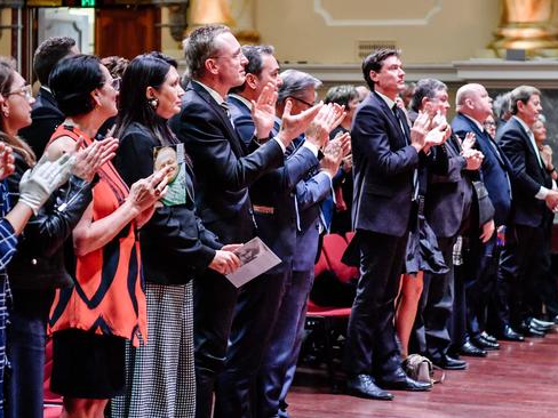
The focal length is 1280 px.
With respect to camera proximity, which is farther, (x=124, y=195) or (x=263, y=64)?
(x=263, y=64)

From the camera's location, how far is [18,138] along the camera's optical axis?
365cm

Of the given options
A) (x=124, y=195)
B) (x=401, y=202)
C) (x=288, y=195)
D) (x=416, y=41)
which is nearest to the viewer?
(x=124, y=195)

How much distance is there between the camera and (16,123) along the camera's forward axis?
3712mm

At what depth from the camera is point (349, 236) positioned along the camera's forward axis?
727 centimetres

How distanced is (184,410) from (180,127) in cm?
103

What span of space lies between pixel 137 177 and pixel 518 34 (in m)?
8.72

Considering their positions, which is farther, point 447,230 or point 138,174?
point 447,230

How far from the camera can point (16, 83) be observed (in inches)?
146

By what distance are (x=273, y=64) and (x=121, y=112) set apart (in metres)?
1.19

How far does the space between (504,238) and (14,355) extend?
5724 millimetres

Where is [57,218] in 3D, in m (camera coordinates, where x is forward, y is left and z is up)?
(3.52, 0.61, -0.03)

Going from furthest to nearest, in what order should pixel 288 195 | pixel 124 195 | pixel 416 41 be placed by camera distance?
pixel 416 41 > pixel 288 195 > pixel 124 195

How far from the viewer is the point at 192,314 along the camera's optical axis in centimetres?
440

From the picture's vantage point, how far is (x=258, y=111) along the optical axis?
493 centimetres

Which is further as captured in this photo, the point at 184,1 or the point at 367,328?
the point at 184,1

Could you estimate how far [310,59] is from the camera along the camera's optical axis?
13.2 metres

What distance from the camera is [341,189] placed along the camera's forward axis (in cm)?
718

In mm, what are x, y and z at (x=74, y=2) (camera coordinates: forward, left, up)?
(13427, 2153, 2178)

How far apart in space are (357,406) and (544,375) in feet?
4.86

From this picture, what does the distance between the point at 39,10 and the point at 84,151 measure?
34.9 feet

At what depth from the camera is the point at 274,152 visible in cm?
467

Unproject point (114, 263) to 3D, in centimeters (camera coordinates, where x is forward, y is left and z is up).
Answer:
(393, 51, -17)
